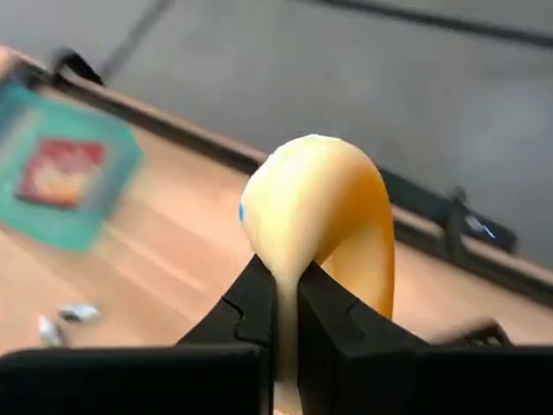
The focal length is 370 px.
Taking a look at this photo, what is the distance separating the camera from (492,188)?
131.9 cm

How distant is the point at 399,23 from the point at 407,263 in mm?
1575

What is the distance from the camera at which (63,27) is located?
2047 mm

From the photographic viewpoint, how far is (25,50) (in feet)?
6.634

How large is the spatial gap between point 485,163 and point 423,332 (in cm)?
116.4

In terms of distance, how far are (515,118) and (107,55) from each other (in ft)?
6.140

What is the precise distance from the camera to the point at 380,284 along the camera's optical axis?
13.8cm

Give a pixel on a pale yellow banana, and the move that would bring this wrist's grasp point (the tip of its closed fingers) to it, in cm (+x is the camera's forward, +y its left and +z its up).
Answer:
(324, 225), offset (-0.8, -1.1, 1.3)

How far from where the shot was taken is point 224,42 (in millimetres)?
1796

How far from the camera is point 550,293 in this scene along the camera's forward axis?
0.384m

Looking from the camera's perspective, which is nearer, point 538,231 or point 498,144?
point 538,231

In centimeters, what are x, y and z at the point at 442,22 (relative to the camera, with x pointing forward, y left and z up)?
(164.3, -70.7, 78.9)

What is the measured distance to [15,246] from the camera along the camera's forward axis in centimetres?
50.9

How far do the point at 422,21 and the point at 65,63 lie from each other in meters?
1.554

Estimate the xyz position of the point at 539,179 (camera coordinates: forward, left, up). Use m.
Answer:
(1.308, -0.871, 0.094)

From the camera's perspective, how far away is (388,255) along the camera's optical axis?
140 mm

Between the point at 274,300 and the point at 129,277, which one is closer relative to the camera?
the point at 274,300
